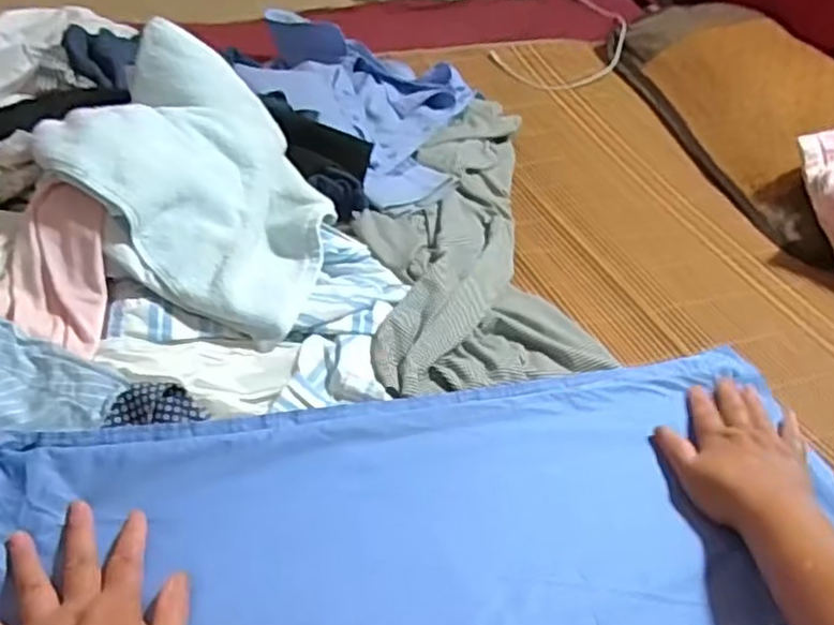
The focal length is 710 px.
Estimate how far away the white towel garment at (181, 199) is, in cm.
70.3
